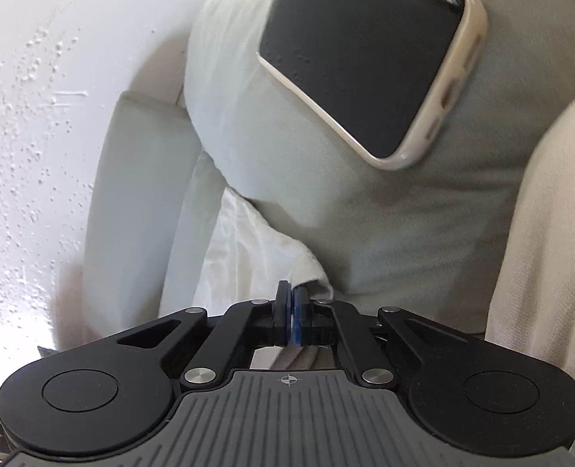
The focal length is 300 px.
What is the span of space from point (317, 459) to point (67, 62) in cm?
87.0

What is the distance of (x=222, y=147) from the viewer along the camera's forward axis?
31.9 cm

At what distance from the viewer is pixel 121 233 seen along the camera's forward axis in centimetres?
66.7

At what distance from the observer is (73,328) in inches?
35.14

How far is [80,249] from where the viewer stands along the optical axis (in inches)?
30.60

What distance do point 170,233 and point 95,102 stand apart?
15.97 inches

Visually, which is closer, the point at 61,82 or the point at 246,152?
the point at 246,152

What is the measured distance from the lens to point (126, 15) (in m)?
0.52

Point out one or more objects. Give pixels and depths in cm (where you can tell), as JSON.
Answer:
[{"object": "grey cushion", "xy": [387, 228], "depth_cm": 12.8}, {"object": "white case", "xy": [362, 59], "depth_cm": 11.0}, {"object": "textured wall", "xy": [23, 127]}]

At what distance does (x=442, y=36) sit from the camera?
0.08 metres

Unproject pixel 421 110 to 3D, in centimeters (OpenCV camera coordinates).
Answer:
(4.7, -4.3, 9.2)

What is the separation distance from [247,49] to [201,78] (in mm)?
197

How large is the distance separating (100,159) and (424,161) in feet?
2.38

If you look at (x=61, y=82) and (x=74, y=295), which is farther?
(x=74, y=295)

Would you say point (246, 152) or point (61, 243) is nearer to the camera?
point (246, 152)

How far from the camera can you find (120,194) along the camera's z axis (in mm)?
629

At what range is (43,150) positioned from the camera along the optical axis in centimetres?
59.5

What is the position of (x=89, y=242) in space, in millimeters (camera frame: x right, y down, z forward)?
(-533, 29, 686)
